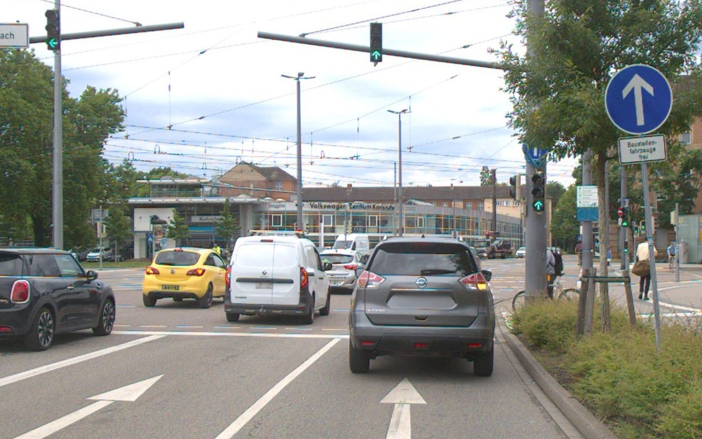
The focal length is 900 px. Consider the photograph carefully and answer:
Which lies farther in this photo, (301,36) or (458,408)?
(301,36)

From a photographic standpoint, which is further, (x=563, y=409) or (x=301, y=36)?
(x=301, y=36)

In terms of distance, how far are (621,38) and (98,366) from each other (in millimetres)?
7834

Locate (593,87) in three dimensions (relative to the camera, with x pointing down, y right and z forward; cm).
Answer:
(-166, 319, 1177)

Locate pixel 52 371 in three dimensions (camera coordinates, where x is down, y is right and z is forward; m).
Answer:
(1.76, -3.60, 11.01)

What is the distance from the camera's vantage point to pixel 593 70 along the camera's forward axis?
11447 mm

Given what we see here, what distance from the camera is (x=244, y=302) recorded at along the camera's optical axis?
59.3 ft

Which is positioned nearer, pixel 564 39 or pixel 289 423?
pixel 289 423

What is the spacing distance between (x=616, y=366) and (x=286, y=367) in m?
5.00

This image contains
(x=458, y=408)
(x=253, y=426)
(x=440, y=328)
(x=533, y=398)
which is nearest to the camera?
(x=253, y=426)

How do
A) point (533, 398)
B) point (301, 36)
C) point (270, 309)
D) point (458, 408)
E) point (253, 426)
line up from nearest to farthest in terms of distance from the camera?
point (253, 426) → point (458, 408) → point (533, 398) → point (270, 309) → point (301, 36)

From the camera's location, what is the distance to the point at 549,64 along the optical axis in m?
12.5

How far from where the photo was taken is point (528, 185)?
65.6ft

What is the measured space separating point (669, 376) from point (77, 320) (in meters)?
9.94

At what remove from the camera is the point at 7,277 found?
491 inches

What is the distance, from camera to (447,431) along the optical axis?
7614 millimetres

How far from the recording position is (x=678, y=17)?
10.8m

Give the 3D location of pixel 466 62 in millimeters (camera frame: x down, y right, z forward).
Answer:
(-3325, 2567, 20019)

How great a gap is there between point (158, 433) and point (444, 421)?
251 cm

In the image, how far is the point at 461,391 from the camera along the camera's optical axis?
9955 mm

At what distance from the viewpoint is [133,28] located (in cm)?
1978

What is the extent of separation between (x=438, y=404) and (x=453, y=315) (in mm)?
1489

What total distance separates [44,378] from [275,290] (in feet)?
25.7
